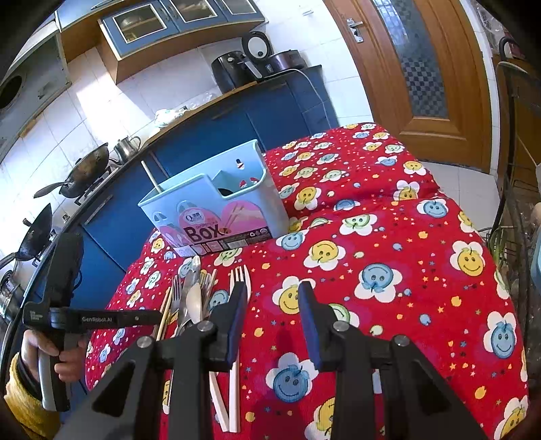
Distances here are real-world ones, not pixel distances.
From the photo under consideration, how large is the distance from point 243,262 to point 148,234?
2.094 ft

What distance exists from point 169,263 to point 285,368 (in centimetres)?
26.7

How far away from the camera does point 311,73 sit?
1053 mm

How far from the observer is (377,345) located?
0.070 metres

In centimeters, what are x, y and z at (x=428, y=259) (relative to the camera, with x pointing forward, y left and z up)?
(13.6, -13.1, -2.0)

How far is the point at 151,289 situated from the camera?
29.0 cm

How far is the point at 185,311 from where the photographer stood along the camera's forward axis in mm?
219

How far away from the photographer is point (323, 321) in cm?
8.7

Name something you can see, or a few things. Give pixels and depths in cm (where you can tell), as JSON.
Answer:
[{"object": "blue kitchen counter", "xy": [236, 112], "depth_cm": 82.2}, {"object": "wire rack", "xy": [518, 203]}, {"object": "wooden door", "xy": [423, 67]}]

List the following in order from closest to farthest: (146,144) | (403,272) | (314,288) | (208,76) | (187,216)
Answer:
(403,272)
(314,288)
(187,216)
(146,144)
(208,76)

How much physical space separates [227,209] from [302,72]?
120.3 centimetres

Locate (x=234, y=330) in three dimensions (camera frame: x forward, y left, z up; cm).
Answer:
(7.9, 1.5, -3.9)

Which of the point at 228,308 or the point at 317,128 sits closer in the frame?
the point at 228,308

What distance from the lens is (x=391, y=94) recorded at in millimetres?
899

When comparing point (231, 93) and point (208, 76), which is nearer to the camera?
point (231, 93)

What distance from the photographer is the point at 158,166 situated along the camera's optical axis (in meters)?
0.670

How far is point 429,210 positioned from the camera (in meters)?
0.167

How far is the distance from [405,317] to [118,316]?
254 millimetres
